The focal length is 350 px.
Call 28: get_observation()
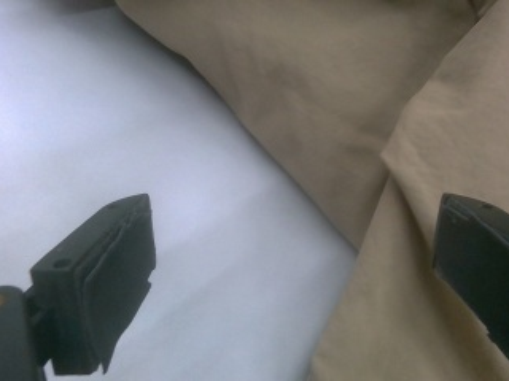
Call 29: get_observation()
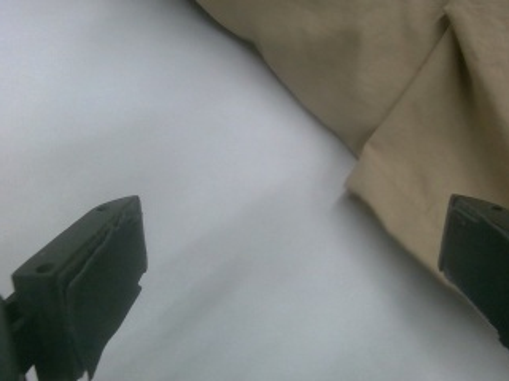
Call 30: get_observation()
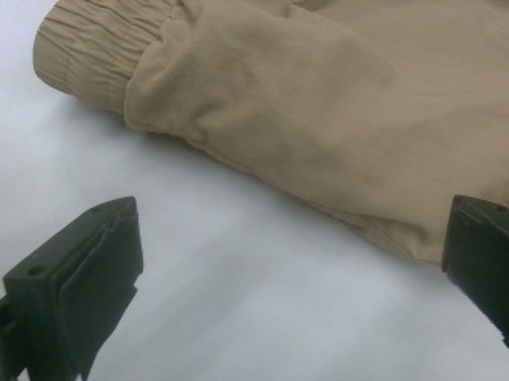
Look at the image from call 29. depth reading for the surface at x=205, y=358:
13.9 cm
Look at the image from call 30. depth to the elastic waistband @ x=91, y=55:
14.8 cm
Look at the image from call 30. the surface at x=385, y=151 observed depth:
15.1 cm
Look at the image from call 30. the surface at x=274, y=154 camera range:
15.1 cm
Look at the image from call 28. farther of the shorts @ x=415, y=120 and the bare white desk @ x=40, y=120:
the bare white desk
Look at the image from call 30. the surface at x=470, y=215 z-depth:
8.2 cm
